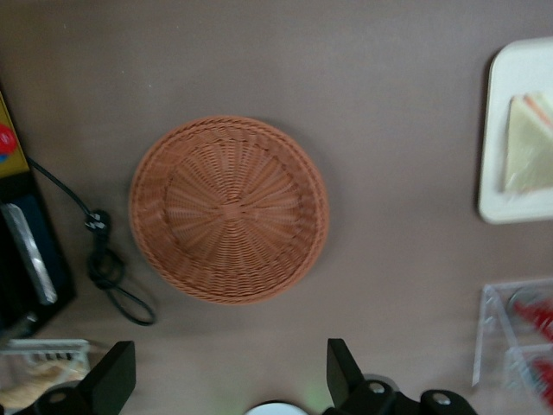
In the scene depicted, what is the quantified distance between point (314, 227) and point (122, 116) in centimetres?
33.6

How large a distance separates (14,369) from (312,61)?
2.556 ft

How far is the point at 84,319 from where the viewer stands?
611mm

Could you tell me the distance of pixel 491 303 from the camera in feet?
1.959

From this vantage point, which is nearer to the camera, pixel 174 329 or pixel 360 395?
pixel 360 395

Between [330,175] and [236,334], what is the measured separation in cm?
33.8

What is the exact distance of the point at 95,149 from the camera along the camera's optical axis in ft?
1.705

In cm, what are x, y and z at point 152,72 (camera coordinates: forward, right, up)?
(48.7, -18.5, 20.4)

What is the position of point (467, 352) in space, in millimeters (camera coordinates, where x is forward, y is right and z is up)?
(629, 356, -266)

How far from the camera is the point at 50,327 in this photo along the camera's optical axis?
0.616m

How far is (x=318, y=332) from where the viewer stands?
24.28 inches

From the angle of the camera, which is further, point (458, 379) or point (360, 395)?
point (458, 379)

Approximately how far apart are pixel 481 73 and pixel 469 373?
541mm

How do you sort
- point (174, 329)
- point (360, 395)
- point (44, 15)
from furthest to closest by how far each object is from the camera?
point (174, 329) > point (44, 15) > point (360, 395)

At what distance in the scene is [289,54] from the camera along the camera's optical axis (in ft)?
1.573

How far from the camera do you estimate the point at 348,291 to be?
1.943 ft

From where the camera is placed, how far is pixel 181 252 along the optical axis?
0.550 m
